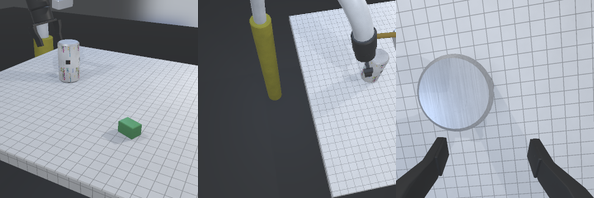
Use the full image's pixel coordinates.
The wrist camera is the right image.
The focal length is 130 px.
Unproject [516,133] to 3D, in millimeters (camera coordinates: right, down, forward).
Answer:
(38, 63, 234)

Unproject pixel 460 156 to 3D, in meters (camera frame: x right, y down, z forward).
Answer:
(-0.067, 0.110, 0.239)

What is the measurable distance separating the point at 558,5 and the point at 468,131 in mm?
257

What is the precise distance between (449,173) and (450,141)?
0.067 m

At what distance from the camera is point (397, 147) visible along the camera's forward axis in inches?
9.28

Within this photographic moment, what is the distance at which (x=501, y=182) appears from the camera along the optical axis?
0.810 feet

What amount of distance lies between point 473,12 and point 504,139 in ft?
0.734

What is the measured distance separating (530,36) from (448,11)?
0.466 ft

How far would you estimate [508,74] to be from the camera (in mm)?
220

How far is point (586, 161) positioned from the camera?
0.794ft

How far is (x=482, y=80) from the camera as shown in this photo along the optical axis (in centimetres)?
10.0

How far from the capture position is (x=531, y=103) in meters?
0.227

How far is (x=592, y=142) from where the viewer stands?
0.237 metres

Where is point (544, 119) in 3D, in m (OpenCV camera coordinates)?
(0.086, 0.036, 0.231)

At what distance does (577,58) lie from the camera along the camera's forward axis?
0.218 metres

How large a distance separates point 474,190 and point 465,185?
0.020 meters

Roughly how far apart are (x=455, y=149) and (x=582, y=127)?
0.767ft

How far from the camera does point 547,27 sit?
211 mm
